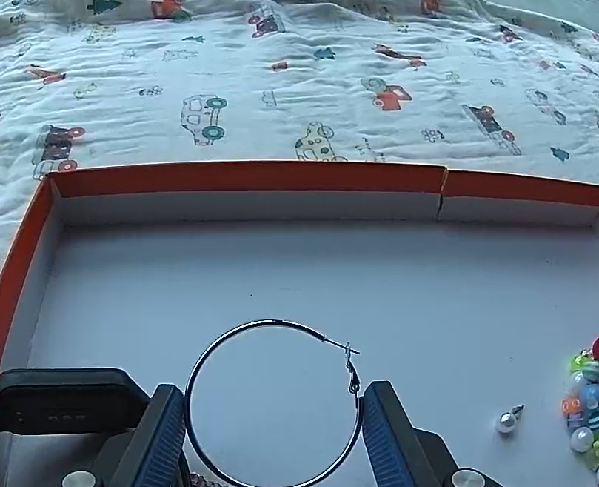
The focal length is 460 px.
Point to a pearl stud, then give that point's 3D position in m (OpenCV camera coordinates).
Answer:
(508, 421), at (0.080, 0.066, 0.150)

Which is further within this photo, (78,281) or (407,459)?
(78,281)

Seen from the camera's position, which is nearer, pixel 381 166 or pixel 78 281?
pixel 78 281

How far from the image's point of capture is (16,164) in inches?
8.90

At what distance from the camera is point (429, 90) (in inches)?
12.86

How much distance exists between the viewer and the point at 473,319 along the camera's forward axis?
0.185m

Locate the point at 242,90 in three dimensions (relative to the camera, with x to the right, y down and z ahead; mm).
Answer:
(-37, -104, 295)

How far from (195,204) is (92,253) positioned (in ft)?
0.169

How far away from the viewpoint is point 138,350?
159mm

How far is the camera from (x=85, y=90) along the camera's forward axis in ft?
0.924

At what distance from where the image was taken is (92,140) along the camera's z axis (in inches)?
9.69

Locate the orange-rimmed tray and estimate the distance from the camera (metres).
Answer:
(22, 264), 0.155 metres

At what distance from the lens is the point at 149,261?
189mm

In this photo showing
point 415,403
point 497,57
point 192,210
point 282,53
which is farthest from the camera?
point 497,57

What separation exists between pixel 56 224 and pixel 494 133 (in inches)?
11.24

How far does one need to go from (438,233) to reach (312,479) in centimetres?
13.5

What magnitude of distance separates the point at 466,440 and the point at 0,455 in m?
0.166

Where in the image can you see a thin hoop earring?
[273, 406]

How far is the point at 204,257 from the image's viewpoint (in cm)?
19.3

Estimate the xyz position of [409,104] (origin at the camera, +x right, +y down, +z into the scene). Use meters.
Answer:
(0.079, -0.100, 0.309)
